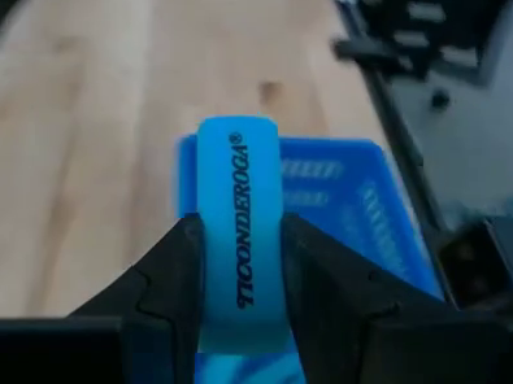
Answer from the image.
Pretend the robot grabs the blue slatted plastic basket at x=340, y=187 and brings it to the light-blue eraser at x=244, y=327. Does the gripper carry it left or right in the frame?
left
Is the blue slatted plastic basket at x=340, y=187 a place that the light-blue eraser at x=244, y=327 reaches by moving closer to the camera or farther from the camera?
farther
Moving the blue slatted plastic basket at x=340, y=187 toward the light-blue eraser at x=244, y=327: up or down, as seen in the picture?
down
